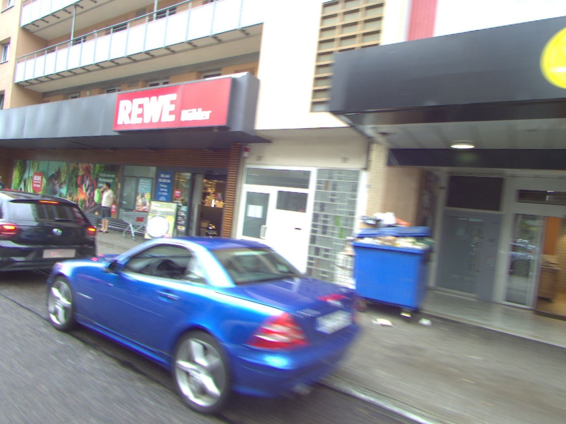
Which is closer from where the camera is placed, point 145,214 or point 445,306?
point 445,306

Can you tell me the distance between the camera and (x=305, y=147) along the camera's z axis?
27.8 feet

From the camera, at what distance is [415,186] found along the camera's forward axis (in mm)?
6467

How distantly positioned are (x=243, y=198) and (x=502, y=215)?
6481mm

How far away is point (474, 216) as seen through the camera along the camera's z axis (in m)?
8.45

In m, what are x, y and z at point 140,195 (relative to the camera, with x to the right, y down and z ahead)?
(-5.24, -0.57, 13.26)

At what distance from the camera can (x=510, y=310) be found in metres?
7.64

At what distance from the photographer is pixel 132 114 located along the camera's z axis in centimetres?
1035

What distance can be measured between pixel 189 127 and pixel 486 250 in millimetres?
7856

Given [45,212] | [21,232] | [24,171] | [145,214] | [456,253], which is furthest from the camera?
[24,171]

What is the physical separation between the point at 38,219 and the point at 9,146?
17.2 m

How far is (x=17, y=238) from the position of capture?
586 cm

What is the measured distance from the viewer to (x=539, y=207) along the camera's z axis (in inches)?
302

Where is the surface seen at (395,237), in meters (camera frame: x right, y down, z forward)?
(1.86, 0.41, 5.67)

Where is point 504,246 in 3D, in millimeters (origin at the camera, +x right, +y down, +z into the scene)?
(5280, 794, 8021)

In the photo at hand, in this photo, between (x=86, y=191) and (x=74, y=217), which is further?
(x=86, y=191)

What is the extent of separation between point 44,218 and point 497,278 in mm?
9482

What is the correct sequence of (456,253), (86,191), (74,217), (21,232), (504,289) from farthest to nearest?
(86,191), (456,253), (504,289), (74,217), (21,232)

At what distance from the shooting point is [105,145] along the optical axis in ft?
45.5

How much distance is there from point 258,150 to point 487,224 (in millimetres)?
6028

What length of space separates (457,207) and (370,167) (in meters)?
3.04

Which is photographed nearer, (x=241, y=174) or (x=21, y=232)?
(x=21, y=232)

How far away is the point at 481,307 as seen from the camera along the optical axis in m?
7.43
